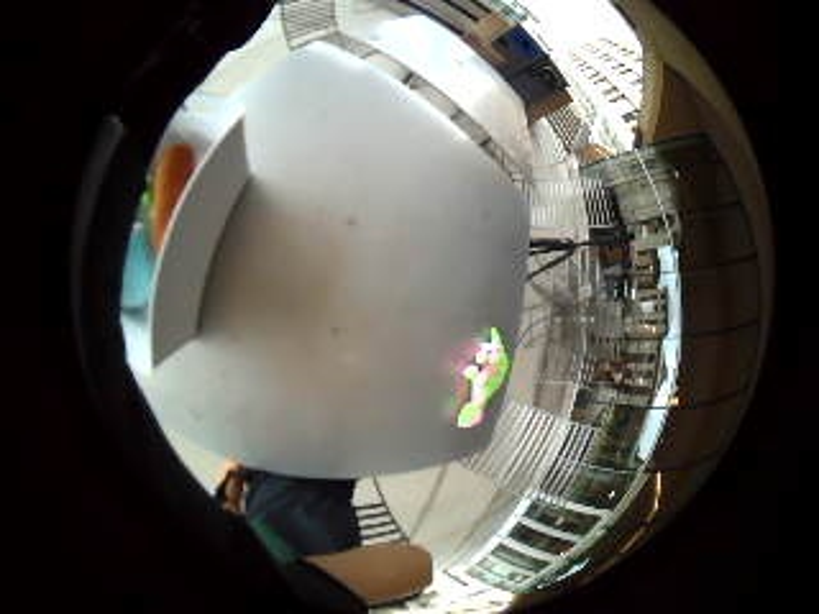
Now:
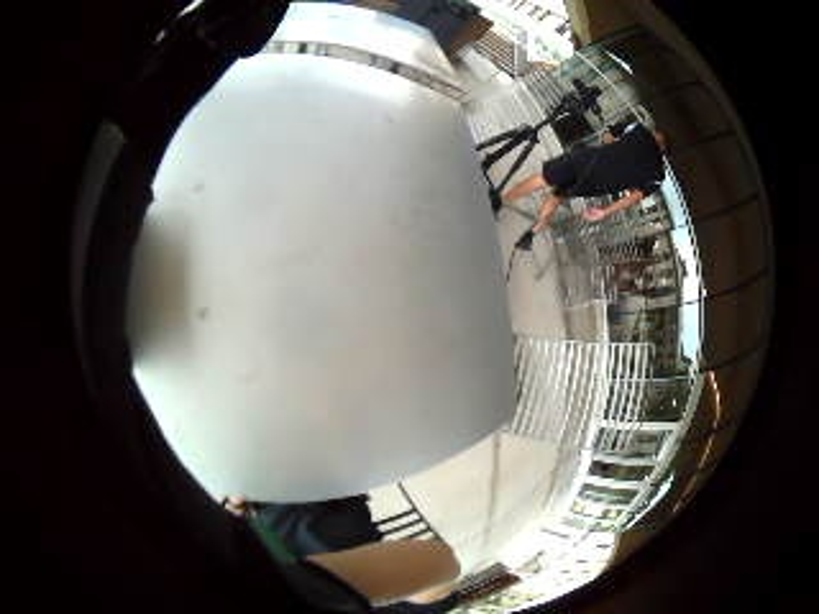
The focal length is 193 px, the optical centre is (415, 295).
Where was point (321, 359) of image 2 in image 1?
[407, 379]
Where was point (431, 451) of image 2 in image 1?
[434, 454]
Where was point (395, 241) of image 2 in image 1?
[467, 317]
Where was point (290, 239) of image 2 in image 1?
[415, 298]
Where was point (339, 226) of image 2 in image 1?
[443, 299]
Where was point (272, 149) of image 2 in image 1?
[416, 217]
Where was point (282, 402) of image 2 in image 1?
[373, 401]
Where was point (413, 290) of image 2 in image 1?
[465, 350]
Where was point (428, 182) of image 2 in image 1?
[495, 280]
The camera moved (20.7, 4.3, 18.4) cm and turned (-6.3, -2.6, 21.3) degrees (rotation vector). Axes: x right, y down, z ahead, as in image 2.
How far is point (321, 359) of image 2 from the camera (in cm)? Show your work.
In image 1: (407, 379)
Lens distortion: too large to triangulate
Estimated depth ≈ 26.7 cm
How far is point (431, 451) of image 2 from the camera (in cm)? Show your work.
In image 1: (434, 454)
Lens distortion: too large to triangulate
Estimated depth ≈ 33.2 cm
